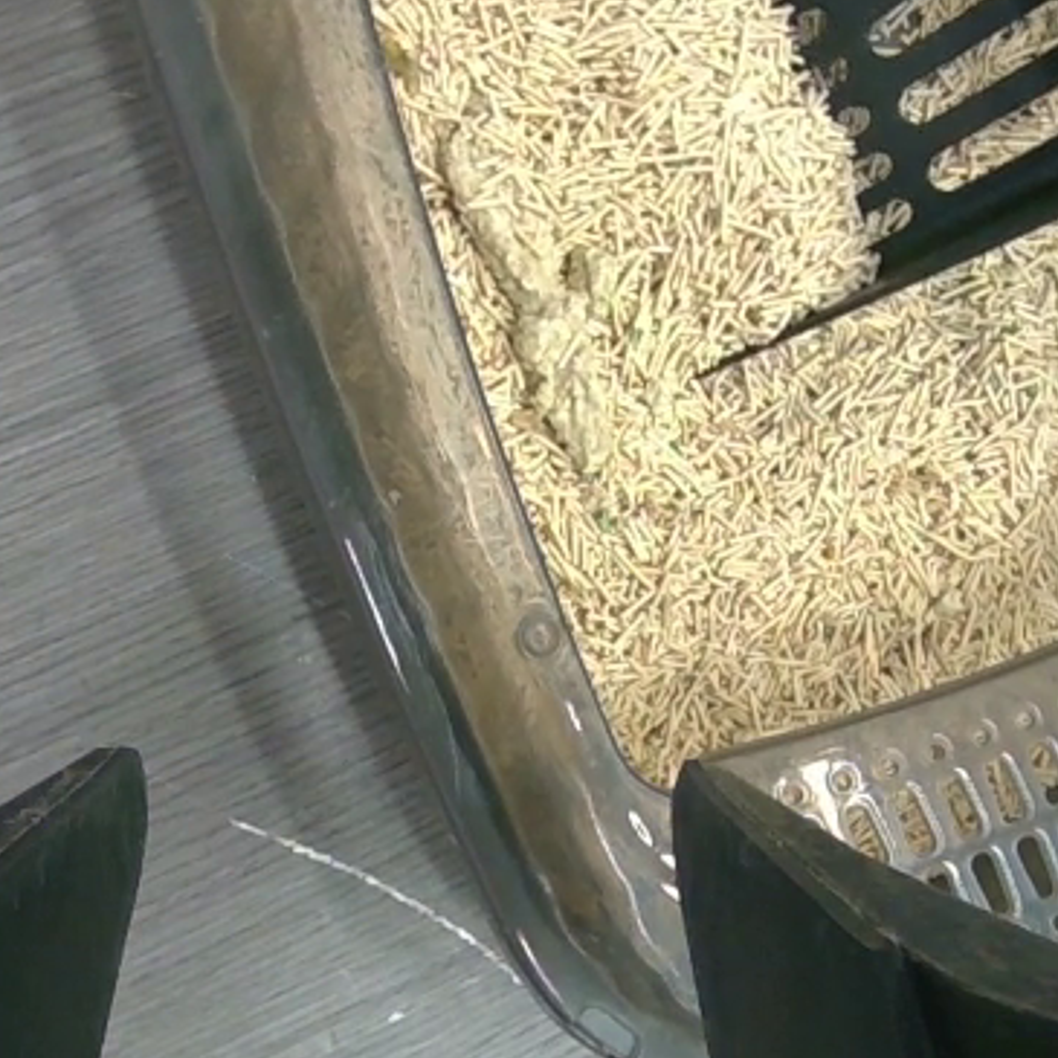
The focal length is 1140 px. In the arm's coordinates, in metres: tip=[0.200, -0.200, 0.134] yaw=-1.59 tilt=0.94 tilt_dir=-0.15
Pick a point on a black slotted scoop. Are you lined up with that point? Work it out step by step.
Black slotted scoop: at (894, 21)
Where the gripper would land, going straight down: (323, 741)
Error right in the image ≈ 0.129 m
Error up in the image ≈ 0.170 m
Image right, in the arm's axes = (cos(yaw), sin(yaw)) = (cos(-1.59), sin(-1.59)) = (-0.019, -1.000)
Image up, in the arm's axes = (-sin(yaw), cos(yaw)) = (1.000, -0.019)
Move = error right * image right + error up * image up = 0.129 * (-0.019, -1.000) + 0.170 * (1.000, -0.019) = (0.168, -0.132) m
New position = tip + move = (0.200, -0.200) + (0.168, -0.132) = (0.368, -0.332) m
Distance to move = sqrt(0.168^2 + (-0.132)^2) = 0.214 m
Lined up (within 0.02 m)? 0.214 >= 0.02, so no
